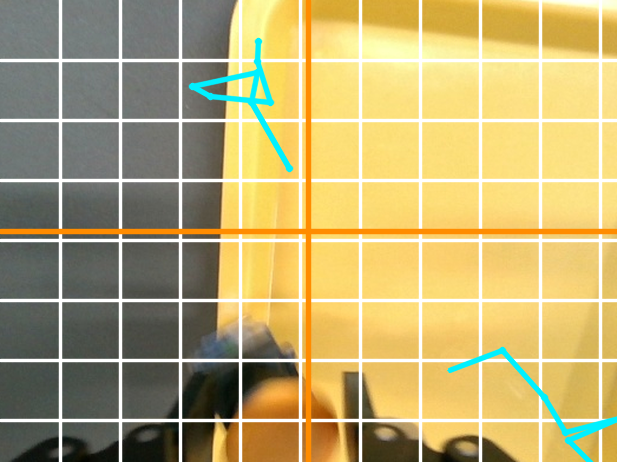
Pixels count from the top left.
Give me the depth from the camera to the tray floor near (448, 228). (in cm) 24.4 cm
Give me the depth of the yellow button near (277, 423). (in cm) 14.4 cm
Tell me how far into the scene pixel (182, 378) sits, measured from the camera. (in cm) 25.5 cm
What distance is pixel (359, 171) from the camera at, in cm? 23.2 cm
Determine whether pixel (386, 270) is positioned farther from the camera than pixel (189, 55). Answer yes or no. yes
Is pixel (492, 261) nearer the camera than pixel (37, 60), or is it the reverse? pixel (37, 60)
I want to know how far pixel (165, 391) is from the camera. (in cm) 25.6 cm
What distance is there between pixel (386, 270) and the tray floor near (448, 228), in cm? 4.0 cm
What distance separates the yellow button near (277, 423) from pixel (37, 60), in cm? 19.0 cm
